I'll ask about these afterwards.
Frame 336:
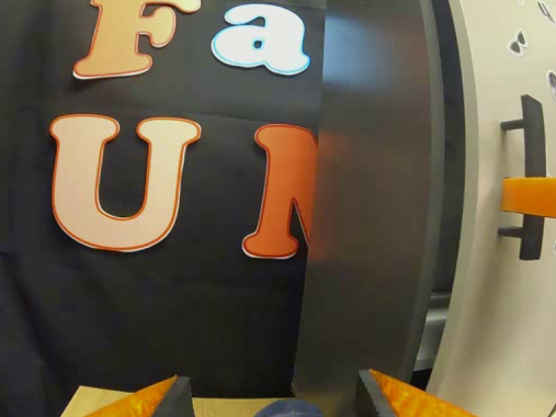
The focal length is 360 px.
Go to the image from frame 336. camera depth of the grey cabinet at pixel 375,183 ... 0.394 m
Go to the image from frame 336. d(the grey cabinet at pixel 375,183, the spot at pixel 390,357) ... 0.217 m
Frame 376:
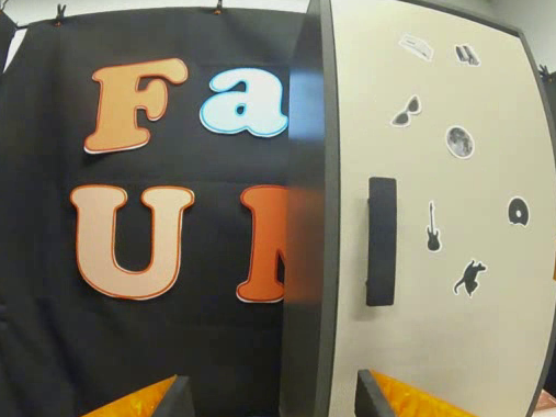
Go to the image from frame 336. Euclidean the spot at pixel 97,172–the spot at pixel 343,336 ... 0.585 m
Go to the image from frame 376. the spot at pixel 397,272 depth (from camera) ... 0.380 m
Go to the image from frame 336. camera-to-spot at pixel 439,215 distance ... 0.286 m
